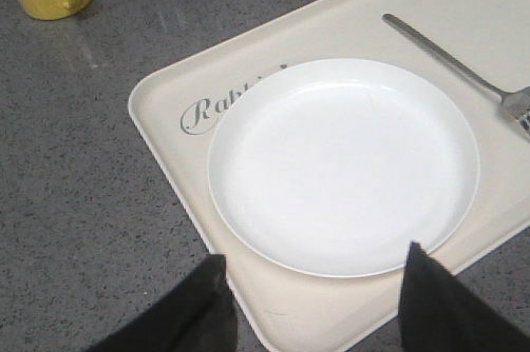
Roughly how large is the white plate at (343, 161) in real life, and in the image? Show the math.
Actual size ≈ 18.2 cm
Opposite edges: (208, 168), (478, 168)
Apparent size = 478 - 208 = 270 px
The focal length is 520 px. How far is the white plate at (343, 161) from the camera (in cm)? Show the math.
Distance from the camera = focal length * actual size / apparent size = 520 * 18.2 / 270 = 35.1 cm
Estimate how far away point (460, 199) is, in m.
0.339
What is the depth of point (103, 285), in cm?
32.6
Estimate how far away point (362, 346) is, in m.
0.296
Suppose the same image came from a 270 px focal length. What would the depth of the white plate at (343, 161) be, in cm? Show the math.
Distance from the camera = focal length * actual size / apparent size = 270 * 18.2 / 270 = 18.2 cm
